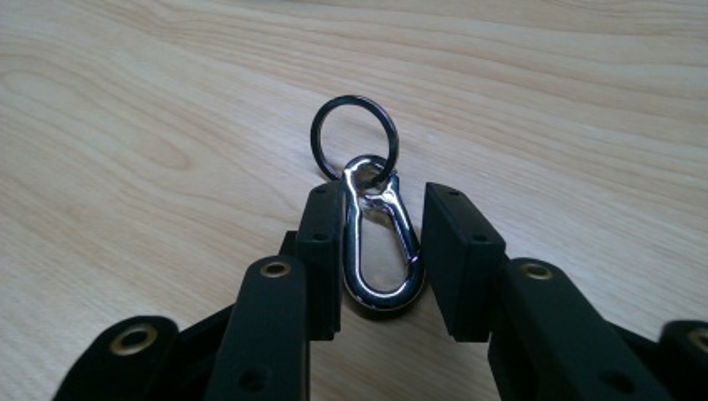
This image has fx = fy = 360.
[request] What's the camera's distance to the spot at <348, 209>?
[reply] approximately 3.9 inches
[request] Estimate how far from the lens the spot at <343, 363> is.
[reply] approximately 3.9 inches
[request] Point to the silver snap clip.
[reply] <379, 251>
